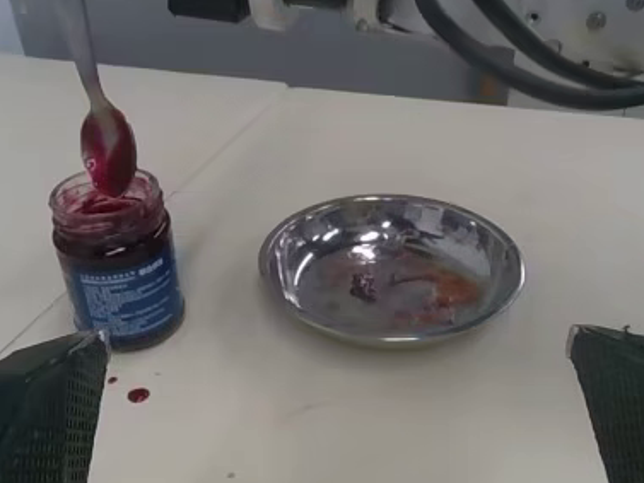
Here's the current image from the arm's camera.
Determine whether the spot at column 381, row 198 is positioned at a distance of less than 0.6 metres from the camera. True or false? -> True
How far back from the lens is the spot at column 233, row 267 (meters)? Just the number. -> 0.40
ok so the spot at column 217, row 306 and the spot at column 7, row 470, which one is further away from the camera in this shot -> spot at column 217, row 306
